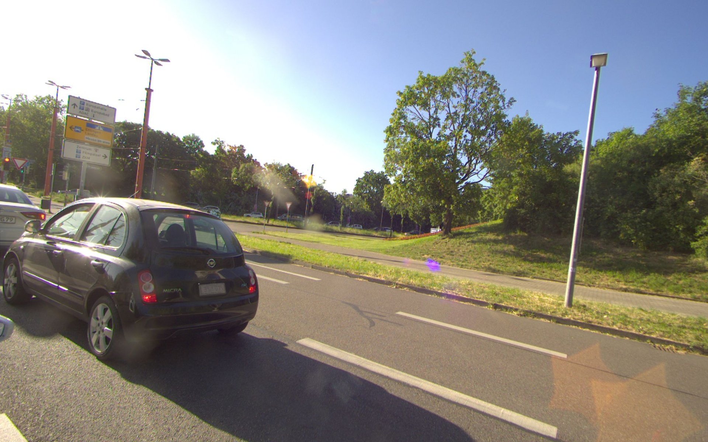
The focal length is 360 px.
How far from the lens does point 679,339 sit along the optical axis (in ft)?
24.5

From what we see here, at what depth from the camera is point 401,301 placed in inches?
342

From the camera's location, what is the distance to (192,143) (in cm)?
7284

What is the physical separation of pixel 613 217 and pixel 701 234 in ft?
12.7

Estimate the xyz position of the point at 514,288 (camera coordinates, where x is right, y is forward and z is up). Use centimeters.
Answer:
(508, 1165, -179)

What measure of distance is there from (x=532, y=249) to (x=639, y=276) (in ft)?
16.0

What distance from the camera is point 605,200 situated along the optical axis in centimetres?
1855

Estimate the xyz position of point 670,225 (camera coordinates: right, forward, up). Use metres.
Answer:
(14.15, 16.38, 0.22)

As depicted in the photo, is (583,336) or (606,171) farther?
(606,171)

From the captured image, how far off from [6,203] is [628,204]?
75.1 feet

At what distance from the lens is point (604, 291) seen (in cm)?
1317

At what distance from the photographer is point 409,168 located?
792 inches

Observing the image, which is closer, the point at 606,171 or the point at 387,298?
the point at 387,298

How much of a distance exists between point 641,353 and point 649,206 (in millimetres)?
14873

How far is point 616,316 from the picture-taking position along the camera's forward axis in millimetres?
8577

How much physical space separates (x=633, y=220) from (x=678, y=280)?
3.81 m

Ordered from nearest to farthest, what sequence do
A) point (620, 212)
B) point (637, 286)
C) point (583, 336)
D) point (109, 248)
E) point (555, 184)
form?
point (109, 248), point (583, 336), point (637, 286), point (620, 212), point (555, 184)

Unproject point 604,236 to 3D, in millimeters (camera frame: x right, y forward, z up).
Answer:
(12166, 17817, -258)

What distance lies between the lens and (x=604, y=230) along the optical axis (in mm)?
17958

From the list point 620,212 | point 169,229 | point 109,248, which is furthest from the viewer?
point 620,212

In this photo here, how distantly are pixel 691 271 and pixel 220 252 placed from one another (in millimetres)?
18075

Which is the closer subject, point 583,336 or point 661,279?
point 583,336

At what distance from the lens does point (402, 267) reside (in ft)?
52.0
